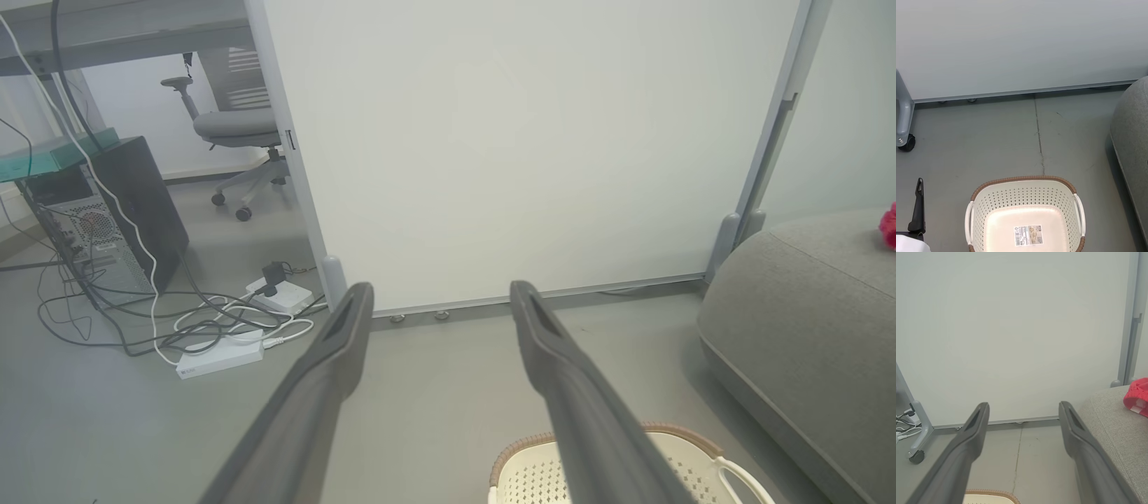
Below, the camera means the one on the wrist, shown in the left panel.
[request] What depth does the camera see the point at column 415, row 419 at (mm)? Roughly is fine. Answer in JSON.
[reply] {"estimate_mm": 668}
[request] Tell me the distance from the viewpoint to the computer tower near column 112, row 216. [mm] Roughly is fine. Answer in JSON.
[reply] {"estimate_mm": 966}
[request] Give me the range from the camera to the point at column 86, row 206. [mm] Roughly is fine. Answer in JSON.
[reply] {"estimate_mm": 933}
